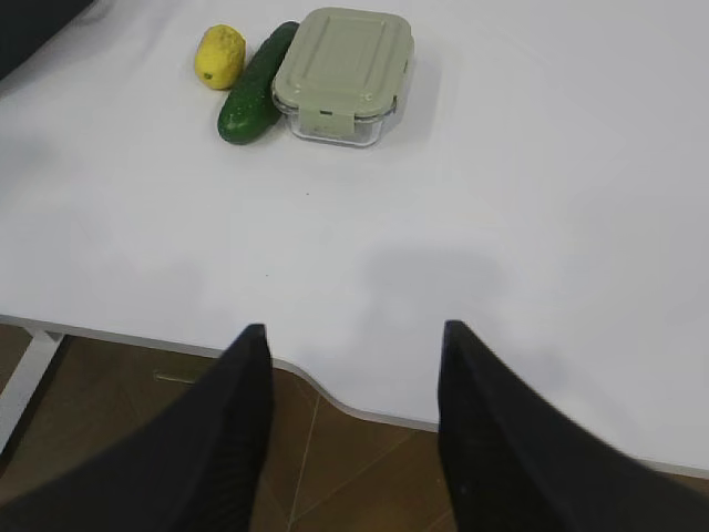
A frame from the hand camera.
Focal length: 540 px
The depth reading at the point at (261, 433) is 10.9 cm.
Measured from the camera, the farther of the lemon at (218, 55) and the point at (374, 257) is the lemon at (218, 55).
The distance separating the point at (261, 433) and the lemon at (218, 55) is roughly 45.5 cm.
